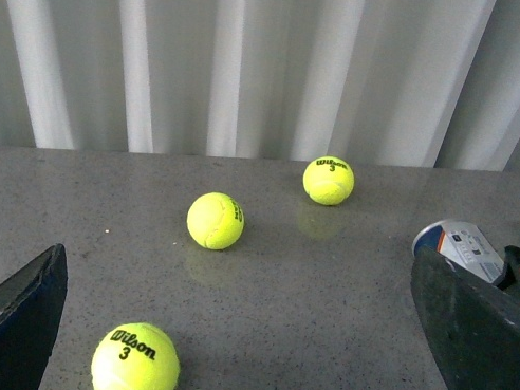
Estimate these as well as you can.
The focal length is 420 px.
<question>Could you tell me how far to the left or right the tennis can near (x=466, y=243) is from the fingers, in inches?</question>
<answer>right: 10.2</answer>
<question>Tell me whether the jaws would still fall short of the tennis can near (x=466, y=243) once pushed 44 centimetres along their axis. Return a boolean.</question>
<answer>False</answer>
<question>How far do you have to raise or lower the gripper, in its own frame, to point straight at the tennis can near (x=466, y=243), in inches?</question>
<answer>down: 7.8</answer>
